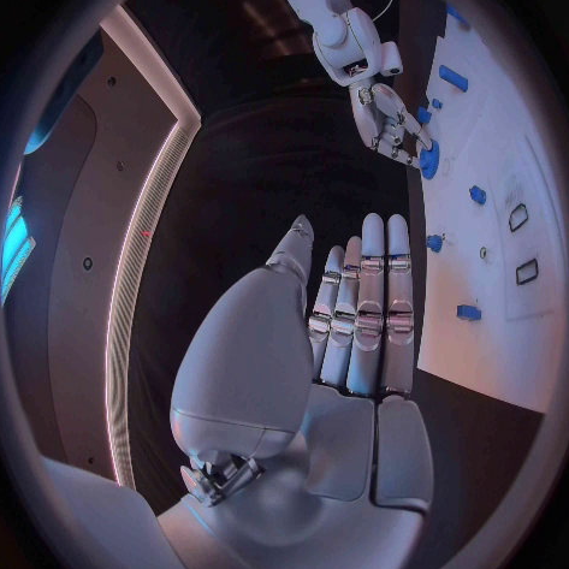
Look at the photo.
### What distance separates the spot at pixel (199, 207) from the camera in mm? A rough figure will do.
About 917 millimeters

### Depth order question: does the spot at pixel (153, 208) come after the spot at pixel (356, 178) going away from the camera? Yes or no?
Yes

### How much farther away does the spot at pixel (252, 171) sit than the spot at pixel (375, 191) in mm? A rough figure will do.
About 228 millimeters

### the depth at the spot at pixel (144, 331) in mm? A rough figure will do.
About 946 millimeters

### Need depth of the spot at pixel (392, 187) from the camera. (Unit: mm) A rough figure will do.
About 558 millimeters

